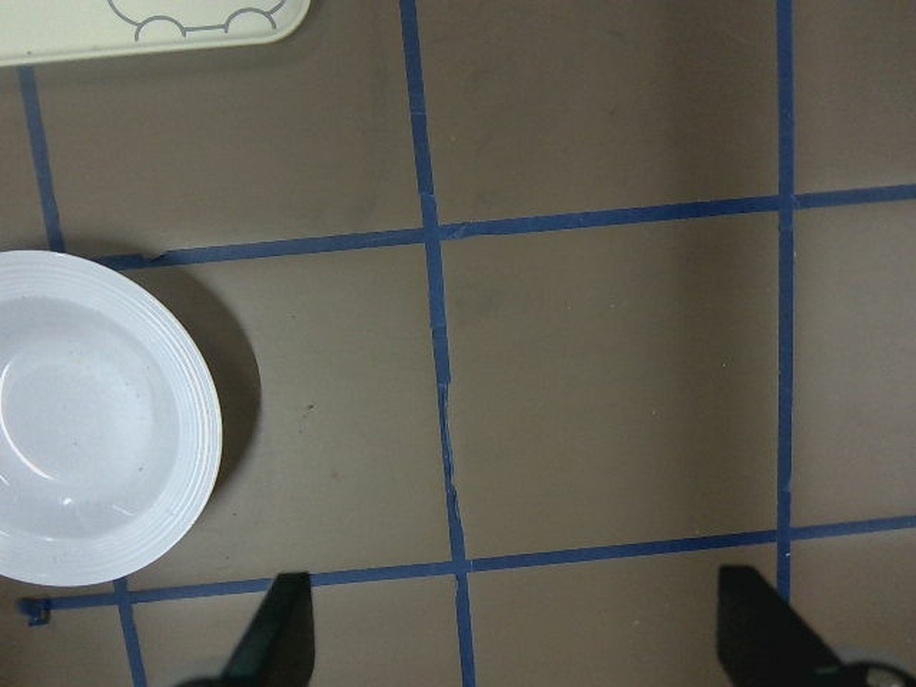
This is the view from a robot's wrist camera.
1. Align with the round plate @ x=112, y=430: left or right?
left
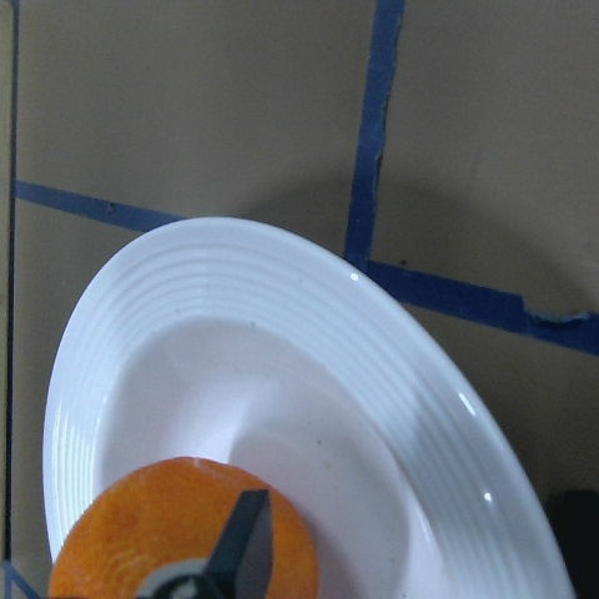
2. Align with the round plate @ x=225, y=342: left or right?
left
